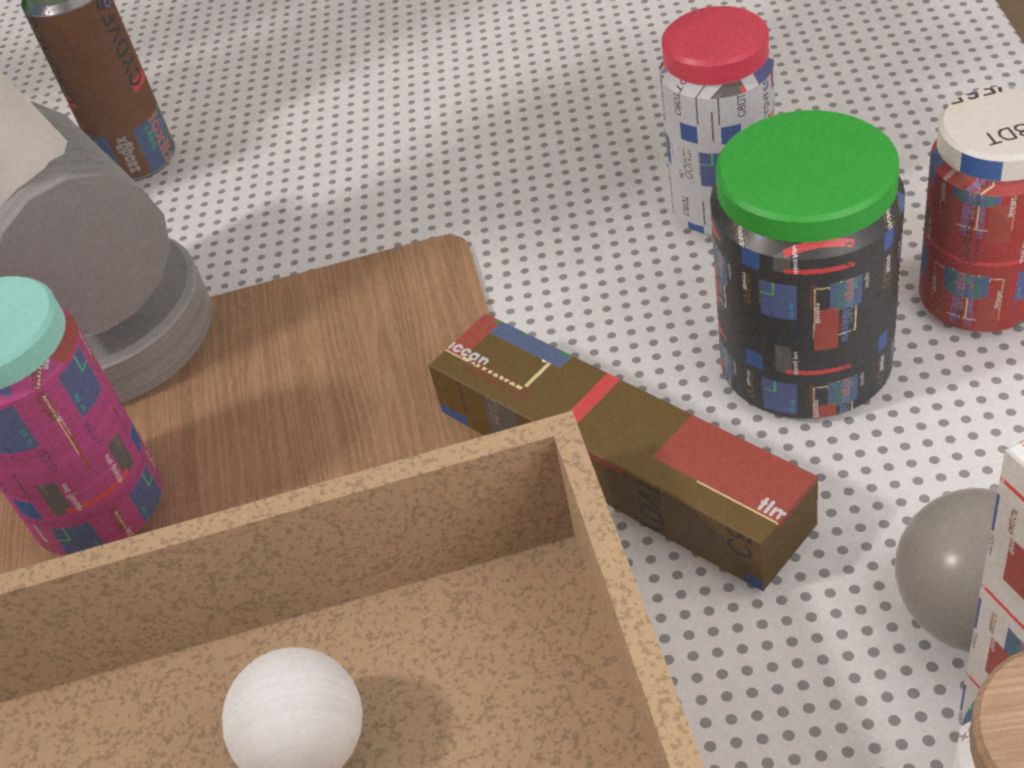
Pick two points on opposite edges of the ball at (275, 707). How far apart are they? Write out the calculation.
Physical size ≈ 5.4 cm
Edge pixels: (224, 707), (361, 707)
Size in pixels = 361 - 224 = 137 px
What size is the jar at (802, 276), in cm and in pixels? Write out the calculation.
Physical size ≈ 14.6 cm
Edge pixels: (792, 417), (814, 110)
Size in pixels = √((814 - 792)² + (417 - 110)²) = 308 px
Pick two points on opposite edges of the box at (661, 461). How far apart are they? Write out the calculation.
Physical size ≈ 20.0 cm
Edge pixels: (451, 344), (803, 541)
Size in pixels = √((803 - 451)² + (541 - 344)²) = 403 px
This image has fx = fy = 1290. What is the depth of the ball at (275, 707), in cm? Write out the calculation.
Distance from the camera = focal length × physical size / size in pixels = 1290 × 5.4 / 137 = 50.8 cm
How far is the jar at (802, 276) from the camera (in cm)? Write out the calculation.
Distance from the camera = focal length × physical size / size in pixels = 1290 × 14.6 / 308 = 61.1 cm
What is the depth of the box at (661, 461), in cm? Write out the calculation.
Distance from the camera = focal length × physical size / size in pixels = 1290 × 20.0 / 403 = 64.0 cm
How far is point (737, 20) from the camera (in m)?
0.677
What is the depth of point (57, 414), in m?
0.581
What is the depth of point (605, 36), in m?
0.904
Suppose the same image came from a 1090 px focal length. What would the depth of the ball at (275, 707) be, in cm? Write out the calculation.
Distance from the camera = focal length × physical size / size in pixels = 1090 × 5.4 / 137 = 43.0 cm
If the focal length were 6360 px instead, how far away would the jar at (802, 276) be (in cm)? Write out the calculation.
Distance from the camera = focal length × physical size / size in pixels = 6360 × 14.6 / 308 = 301.5 cm
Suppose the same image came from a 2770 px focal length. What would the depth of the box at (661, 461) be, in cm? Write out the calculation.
Distance from the camera = focal length × physical size / size in pixels = 2770 × 20.0 / 403 = 137.5 cm
